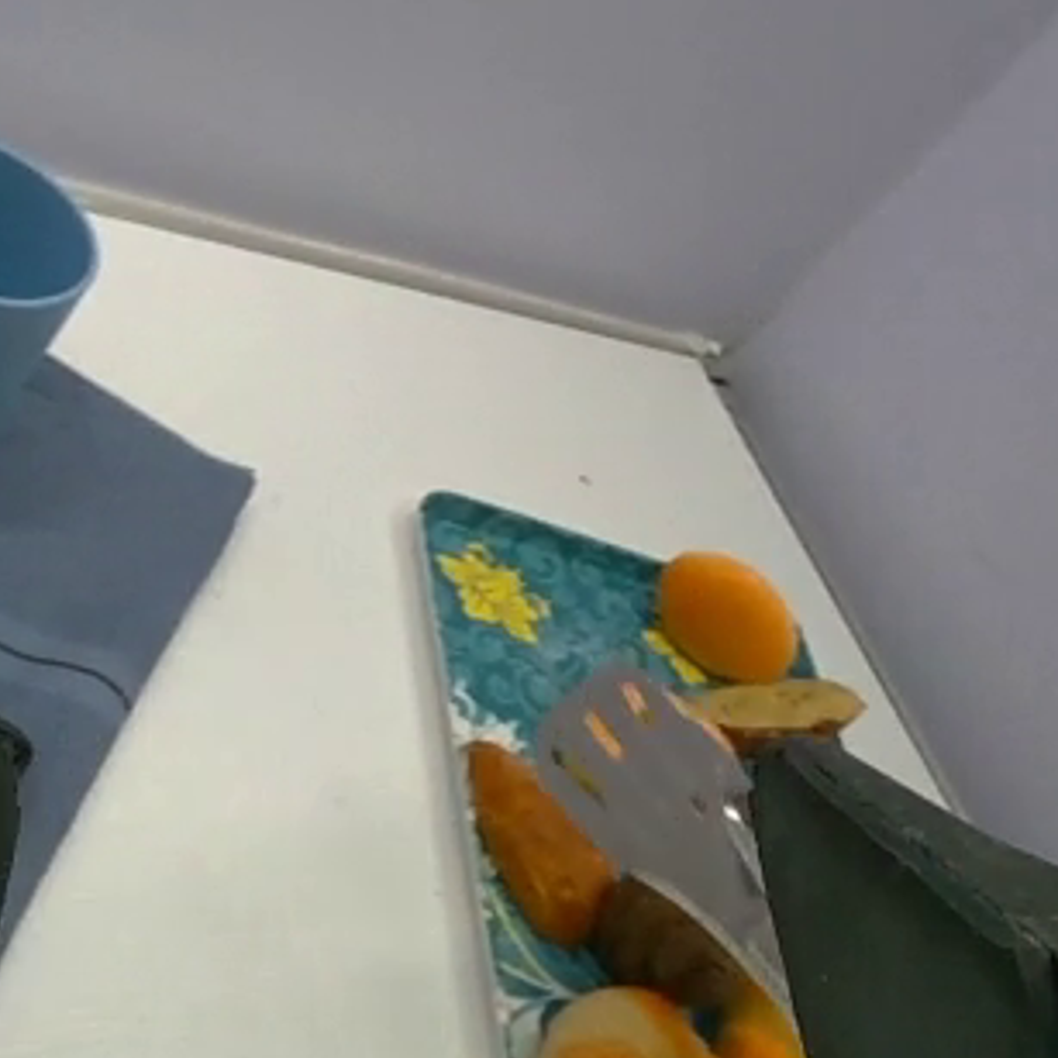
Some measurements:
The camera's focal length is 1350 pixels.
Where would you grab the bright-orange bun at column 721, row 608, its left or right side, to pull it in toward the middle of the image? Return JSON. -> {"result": "left"}
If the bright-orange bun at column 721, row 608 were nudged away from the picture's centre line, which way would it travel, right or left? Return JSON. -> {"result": "right"}
